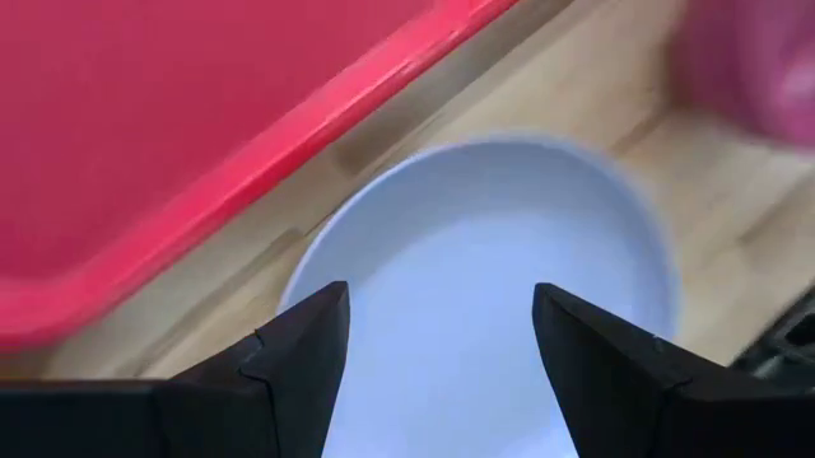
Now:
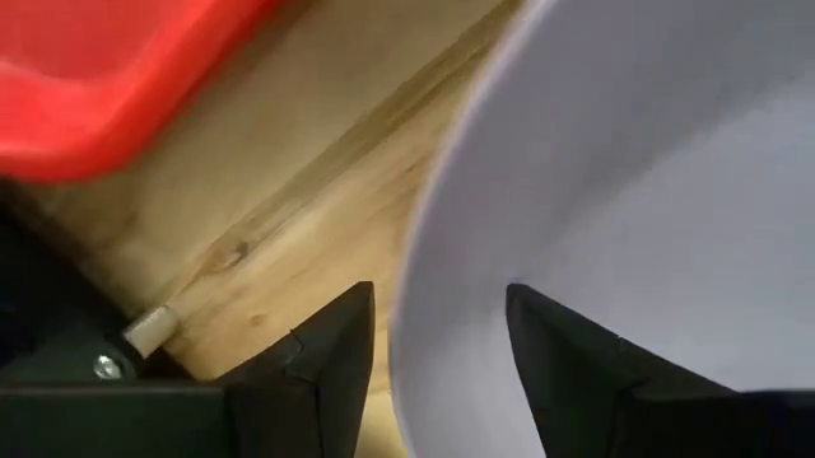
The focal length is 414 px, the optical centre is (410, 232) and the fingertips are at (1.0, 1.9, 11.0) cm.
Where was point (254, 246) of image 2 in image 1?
[149, 363]
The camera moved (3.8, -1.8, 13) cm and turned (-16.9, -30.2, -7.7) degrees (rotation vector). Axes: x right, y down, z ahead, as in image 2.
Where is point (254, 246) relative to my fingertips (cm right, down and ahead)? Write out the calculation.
Match in image 1: (149, 363)
Lens distortion: small
Corrected for the turn = (149, 363) rotated by (16.9, 30.2, 7.7) degrees = (395, 209)
Disparity in x = 395 - 254 = 141 px
Pixels from centre = 395 - 410 = -15 px
Depth = (focal length × move right - pixels from centre × move ahead) / disparity = (414 × 3.8 - (-15) × 13) / 141 = (1573.2 - (-195)) / 141 = 1768.2 / 141 = 12.5 cm
Right of the camera = (x - centre x) × depth / focal length = (254 - 410) × 12.5 / 414 = -4.7 cm
Down from the camera = (y - centre y) × depth / focal length = (246 - 232) × 12.5 / 414 = 0.4 cm
Offset = (right, down, depth) - fingertips = (-4.7, 0.4, 12.5) - (1.0, 1.9, 11.0) = (-5.7, -1.5, 1.5) cm
Between the fingers? no
